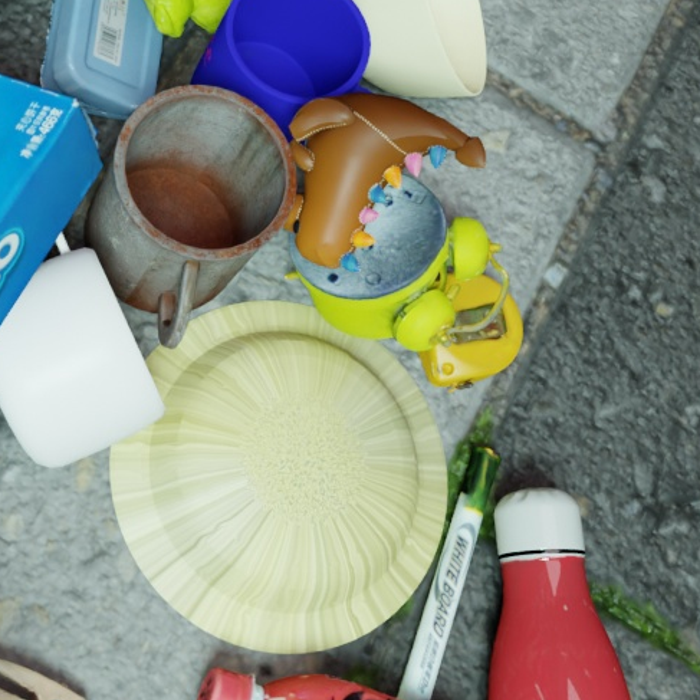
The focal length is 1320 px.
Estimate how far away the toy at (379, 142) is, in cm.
65.0
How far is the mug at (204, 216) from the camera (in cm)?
66.8
